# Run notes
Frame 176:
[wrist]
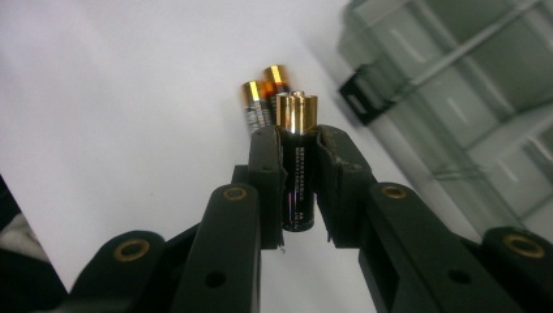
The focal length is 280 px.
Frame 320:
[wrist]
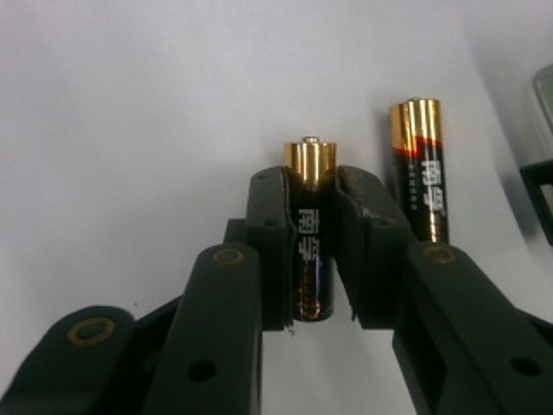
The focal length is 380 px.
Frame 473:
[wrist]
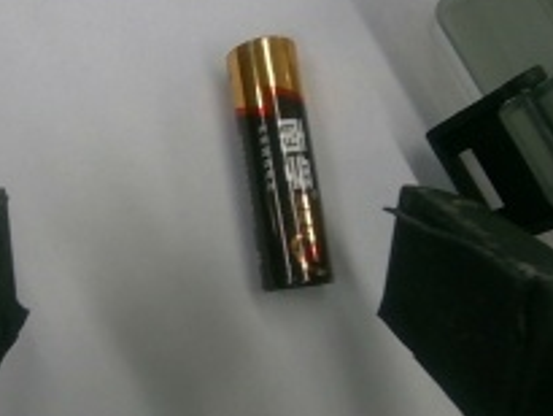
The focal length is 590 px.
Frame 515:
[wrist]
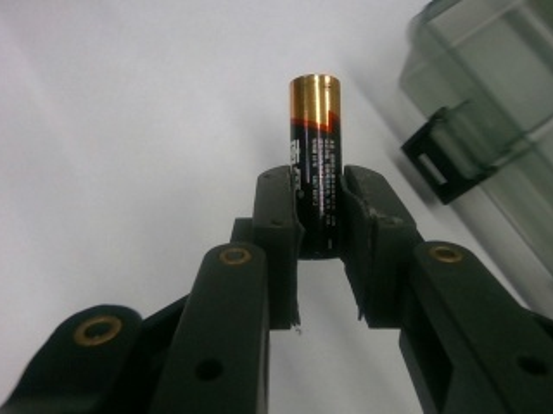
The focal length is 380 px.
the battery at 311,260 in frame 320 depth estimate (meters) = 0.095
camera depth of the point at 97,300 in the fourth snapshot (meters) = 0.145
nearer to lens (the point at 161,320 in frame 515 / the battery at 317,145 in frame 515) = point at 161,320 in frame 515
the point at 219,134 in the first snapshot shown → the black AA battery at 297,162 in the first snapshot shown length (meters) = 0.076
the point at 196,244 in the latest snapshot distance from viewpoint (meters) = 0.145
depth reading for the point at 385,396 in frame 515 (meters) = 0.128
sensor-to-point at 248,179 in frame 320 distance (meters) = 0.113
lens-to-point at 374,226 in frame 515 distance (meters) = 0.079
